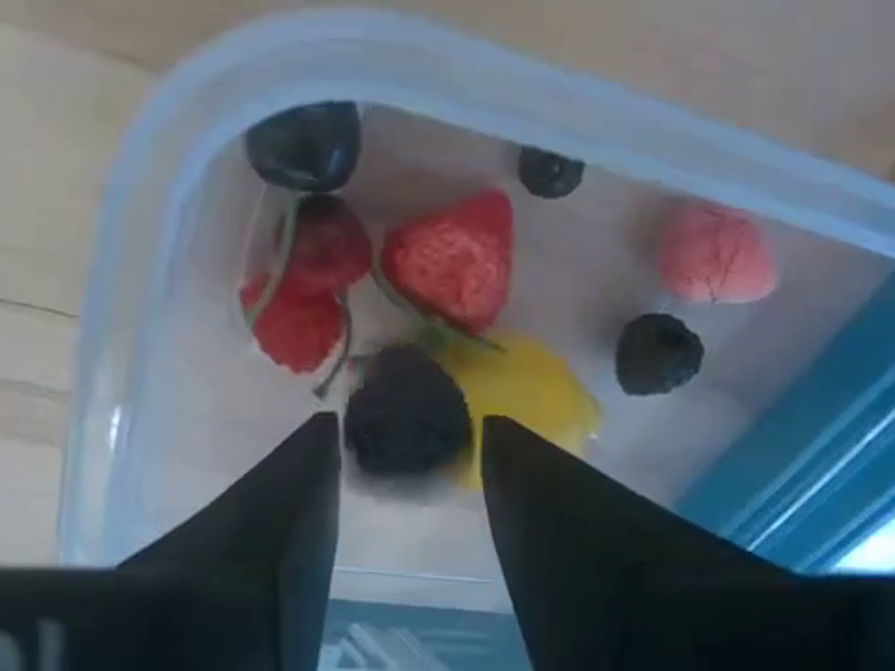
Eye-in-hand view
the yellow lemon seen at (532, 390) forward distance from tips along the gripper's axis = 47 millimetres
lateral correction for the yellow lemon seen at (532, 390) = right
side shift to align with the dark berry seen at (407, 414) = left 3 millimetres
wrist frame vert delta from the tool axis to the dark berry seen at (407, 414) = up 7 millimetres
